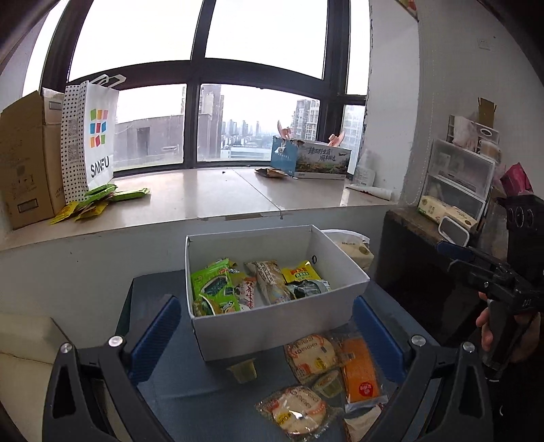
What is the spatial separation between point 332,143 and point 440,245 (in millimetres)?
834

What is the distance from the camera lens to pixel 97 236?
343 millimetres

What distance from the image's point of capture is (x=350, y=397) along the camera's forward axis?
0.753ft

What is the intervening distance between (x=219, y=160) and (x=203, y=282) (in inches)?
29.65

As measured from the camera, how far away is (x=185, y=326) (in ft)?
1.11

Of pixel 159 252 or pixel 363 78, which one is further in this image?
pixel 363 78

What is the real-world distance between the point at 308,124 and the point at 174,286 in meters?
1.04

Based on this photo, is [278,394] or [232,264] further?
[232,264]

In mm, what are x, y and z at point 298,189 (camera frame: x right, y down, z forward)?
(104, -160, 704)

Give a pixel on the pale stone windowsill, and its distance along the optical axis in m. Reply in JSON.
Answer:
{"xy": [211, 200], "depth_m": 0.536}

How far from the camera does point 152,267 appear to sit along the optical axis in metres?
0.44

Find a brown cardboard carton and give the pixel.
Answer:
(24, 156)

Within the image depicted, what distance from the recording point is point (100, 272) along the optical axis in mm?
376

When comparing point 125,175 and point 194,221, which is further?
point 125,175

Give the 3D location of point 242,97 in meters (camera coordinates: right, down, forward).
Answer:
(-0.122, -0.653, 0.829)

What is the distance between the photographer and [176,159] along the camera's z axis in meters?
0.86

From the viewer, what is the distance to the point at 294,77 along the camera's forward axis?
0.82 meters

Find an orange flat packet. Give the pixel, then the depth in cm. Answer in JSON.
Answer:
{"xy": [360, 368], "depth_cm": 27.5}

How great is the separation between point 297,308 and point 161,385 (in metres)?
0.25

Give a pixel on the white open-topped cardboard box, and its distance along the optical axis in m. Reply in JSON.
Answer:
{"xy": [272, 326], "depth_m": 0.282}

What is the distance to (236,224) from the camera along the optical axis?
482 mm
